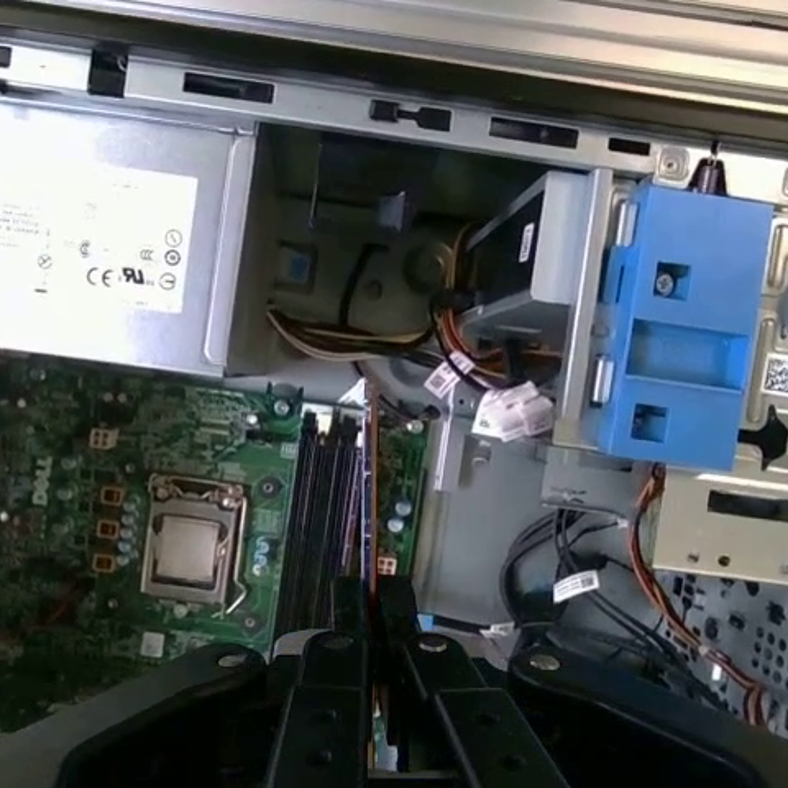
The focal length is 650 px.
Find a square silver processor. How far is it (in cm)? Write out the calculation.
Position in the image: (196, 517)
Endpoints: (186, 601), (199, 479)
Apparent size = √((199 - 186)² + (601 - 479)²) = 123 px
True size ≈ 6.6 cm
Distance = focal length · true size / apparent size = 650 · 6.6 / 123 = 34.9 cm
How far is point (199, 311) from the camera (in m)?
0.204
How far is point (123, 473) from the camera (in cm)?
35.0
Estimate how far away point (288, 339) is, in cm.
33.6
